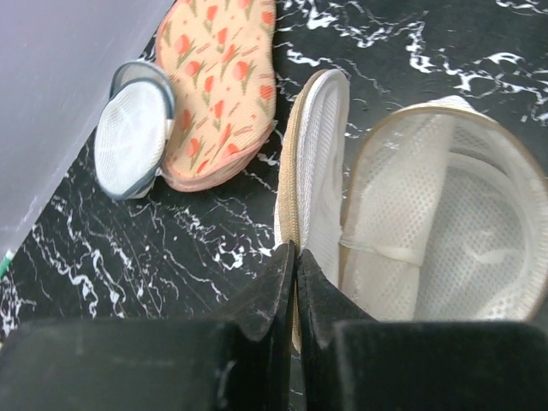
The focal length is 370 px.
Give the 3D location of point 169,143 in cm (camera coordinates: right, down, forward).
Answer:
(-13.1, -7.9, 48.2)

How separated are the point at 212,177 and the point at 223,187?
4.9cm

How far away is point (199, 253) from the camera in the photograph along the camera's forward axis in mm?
448

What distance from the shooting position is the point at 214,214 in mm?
450

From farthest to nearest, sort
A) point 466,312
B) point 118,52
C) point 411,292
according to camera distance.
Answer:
point 118,52 > point 466,312 > point 411,292

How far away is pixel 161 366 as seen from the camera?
3.2cm

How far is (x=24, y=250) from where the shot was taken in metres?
0.64

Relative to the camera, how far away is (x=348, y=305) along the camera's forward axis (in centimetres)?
8.6

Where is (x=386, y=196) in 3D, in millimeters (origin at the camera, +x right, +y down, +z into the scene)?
(80, -6, 257)

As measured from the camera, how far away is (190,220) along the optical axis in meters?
0.47

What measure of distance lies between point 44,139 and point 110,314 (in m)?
0.32

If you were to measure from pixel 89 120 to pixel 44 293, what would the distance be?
28.5 cm

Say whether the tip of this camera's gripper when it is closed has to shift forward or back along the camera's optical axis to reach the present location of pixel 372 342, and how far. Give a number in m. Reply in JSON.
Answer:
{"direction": "back", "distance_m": 0.117}

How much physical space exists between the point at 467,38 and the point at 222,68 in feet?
0.91

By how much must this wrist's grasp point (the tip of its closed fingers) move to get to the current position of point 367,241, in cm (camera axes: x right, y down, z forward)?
(5.8, 0.6, 11.1)

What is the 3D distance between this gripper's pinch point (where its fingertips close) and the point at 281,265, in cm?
3.1

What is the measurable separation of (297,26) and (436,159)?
0.30 metres

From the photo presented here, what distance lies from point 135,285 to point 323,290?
443mm

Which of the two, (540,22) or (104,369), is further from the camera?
(540,22)

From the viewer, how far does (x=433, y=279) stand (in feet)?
0.98

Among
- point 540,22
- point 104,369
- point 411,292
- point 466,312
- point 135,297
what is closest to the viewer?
point 104,369

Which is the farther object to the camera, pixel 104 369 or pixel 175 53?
pixel 175 53

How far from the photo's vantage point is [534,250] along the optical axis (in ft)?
0.76

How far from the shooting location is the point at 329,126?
0.15 meters

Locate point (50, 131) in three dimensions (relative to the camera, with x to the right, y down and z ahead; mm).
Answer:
(-360, -119, 621)

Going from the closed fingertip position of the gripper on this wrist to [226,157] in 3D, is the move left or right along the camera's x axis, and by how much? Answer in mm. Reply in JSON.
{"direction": "left", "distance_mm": 57}

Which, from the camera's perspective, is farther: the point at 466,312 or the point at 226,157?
the point at 226,157
